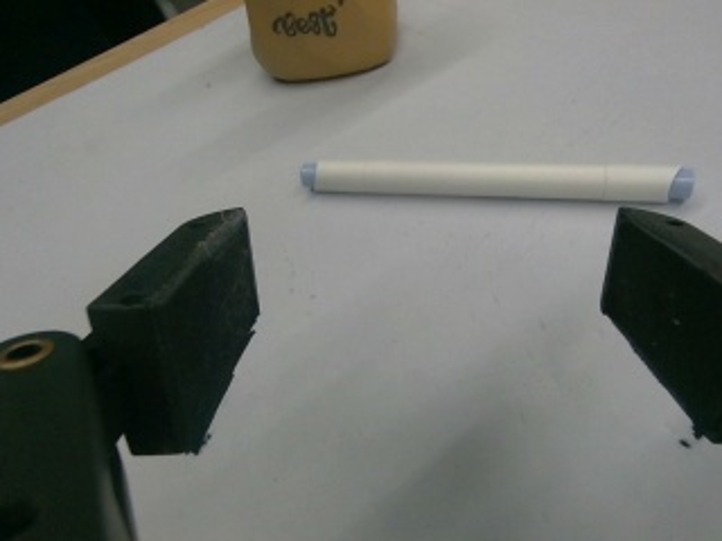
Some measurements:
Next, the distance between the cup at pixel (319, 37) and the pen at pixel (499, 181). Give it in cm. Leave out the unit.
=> 13.0
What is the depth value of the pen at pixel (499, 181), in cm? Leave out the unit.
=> 17.6
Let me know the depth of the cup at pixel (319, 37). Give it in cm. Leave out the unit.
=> 24.6
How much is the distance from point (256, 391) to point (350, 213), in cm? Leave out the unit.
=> 7.8
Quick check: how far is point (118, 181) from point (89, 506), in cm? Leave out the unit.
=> 23.4
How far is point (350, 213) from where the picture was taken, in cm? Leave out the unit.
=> 19.8
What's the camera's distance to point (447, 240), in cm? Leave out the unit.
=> 17.7
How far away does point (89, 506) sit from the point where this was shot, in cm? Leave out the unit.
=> 5.0
